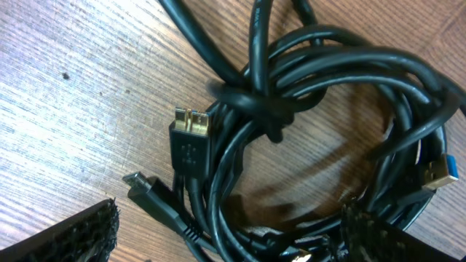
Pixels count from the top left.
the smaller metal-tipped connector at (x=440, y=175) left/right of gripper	Right.
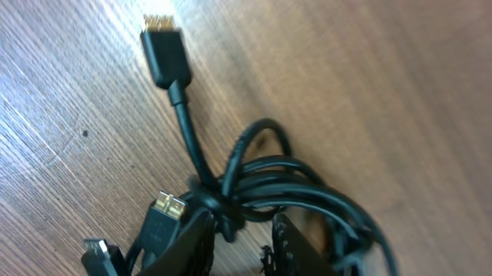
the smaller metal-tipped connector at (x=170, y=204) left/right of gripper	Left.
